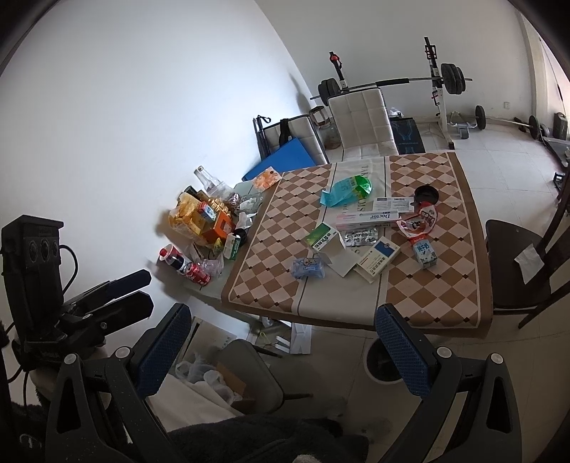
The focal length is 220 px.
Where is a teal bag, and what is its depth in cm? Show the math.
Position in the image: (345, 189)
Endpoints: (341, 179), (349, 204)
Apparent span = sqrt((349 - 341)^2 + (204 - 179)^2) = 26 px
Physical span ≈ 9.7 cm
Distance = focal length * physical span / apparent span = 220 * 9.7 / 26 = 82.1 cm
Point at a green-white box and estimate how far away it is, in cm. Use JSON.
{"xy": [322, 237], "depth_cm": 63.1}
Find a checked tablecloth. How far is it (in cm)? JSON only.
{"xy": [278, 249], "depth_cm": 79.3}
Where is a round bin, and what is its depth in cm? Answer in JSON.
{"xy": [383, 364], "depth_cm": 86.3}
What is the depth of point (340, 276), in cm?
61.7
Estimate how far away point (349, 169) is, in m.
0.878
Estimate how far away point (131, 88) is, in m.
0.634
